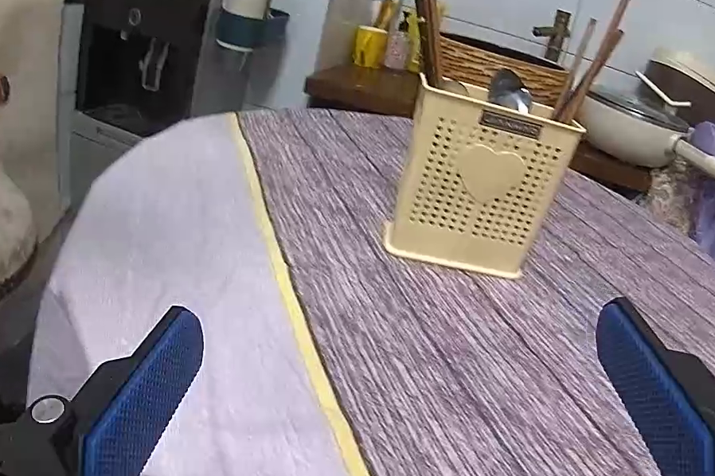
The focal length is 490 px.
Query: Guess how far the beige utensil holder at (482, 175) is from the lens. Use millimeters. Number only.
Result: 405
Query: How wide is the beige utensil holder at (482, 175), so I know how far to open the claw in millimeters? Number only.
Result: 134
